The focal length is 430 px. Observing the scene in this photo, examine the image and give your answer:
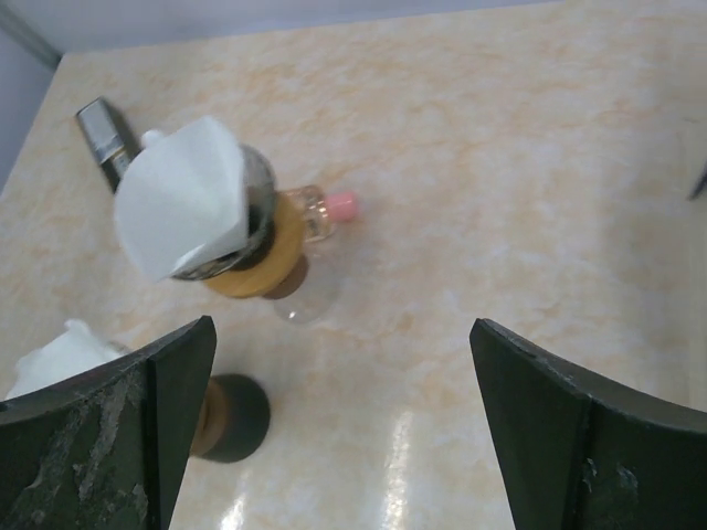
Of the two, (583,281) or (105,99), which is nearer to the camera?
(583,281)

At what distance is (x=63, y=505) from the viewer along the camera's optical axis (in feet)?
0.231

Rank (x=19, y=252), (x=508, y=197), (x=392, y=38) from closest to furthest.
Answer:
1. (x=508, y=197)
2. (x=392, y=38)
3. (x=19, y=252)

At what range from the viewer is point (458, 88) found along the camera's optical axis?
1.736 feet

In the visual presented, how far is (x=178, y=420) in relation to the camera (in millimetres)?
117

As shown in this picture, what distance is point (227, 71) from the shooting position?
647mm

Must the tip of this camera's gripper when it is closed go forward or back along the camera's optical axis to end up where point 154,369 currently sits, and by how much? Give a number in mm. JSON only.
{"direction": "back", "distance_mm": 48}

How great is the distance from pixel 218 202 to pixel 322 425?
26.4 cm

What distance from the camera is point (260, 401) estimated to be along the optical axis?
44.6cm

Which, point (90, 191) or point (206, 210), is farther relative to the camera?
point (90, 191)

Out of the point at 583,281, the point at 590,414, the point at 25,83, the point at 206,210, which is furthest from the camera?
the point at 25,83

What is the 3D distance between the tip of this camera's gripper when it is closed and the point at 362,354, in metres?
0.309

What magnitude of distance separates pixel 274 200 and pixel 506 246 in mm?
263

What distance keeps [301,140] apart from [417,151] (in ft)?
0.510

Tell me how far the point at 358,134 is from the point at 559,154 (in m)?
0.236

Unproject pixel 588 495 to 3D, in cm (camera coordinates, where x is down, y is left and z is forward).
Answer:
(4.1, -4.3, 7.8)

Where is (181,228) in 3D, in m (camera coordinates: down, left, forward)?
(-0.026, 0.109, 0.273)

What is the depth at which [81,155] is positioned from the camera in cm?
66.9

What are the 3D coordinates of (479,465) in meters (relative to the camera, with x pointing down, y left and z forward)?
(0.177, -0.114, 0.388)

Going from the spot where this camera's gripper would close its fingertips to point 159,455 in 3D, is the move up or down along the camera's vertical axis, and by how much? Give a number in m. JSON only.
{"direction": "down", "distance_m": 0.026}

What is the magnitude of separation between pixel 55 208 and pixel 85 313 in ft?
0.641

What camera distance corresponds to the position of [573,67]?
498 mm

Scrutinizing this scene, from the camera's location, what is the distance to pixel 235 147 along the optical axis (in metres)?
0.282

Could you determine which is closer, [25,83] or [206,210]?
[206,210]

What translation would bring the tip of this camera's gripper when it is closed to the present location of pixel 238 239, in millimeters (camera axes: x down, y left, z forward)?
(-39, 71, 130)

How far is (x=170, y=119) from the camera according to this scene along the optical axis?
64.4cm

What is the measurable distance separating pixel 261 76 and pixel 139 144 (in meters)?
0.208
